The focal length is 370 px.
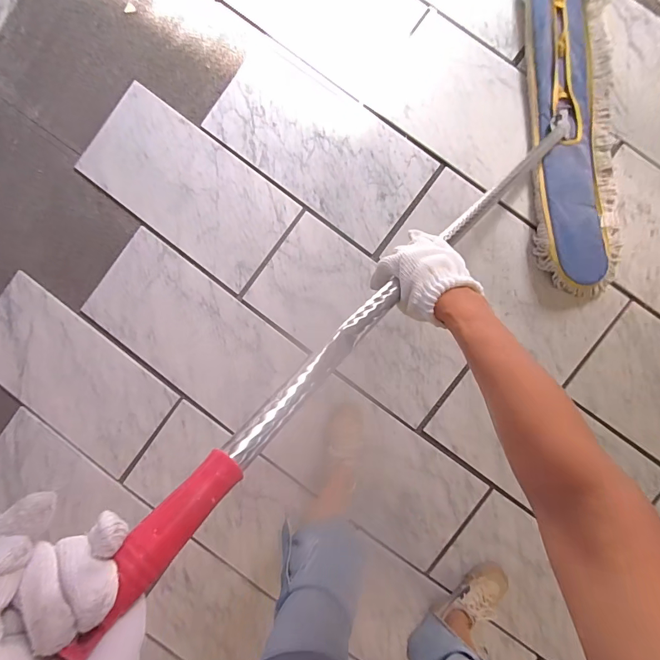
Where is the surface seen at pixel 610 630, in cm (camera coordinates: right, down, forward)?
(14.4, 15.4, 19.1)

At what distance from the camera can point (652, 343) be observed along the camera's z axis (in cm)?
96.2

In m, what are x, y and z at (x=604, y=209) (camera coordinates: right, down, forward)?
(0.709, -0.310, 0.940)

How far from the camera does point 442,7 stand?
1000mm

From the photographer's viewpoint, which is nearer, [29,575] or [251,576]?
[29,575]

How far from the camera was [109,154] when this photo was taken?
1078 mm

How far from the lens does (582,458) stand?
0.25m

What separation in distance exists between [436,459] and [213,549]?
2.252ft

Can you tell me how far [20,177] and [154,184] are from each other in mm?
412

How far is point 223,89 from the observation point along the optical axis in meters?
1.06

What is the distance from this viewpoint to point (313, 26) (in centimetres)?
104.5

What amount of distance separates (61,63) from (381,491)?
153.6 cm

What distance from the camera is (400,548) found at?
1043 mm

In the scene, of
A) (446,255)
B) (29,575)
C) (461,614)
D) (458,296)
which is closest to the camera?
(29,575)

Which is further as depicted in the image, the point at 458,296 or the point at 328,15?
the point at 328,15

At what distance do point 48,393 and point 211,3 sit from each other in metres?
1.23

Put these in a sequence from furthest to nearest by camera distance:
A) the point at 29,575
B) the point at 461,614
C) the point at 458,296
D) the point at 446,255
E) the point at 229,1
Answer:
the point at 229,1, the point at 461,614, the point at 446,255, the point at 458,296, the point at 29,575

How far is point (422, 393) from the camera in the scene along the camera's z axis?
1023 millimetres

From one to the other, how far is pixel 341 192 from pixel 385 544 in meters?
0.99

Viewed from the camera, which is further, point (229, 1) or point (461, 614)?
point (229, 1)

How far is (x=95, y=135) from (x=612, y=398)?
1.62m

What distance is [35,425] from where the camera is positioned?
1122 millimetres

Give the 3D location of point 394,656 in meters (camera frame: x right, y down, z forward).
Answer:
(0.180, 0.905, 1.044)
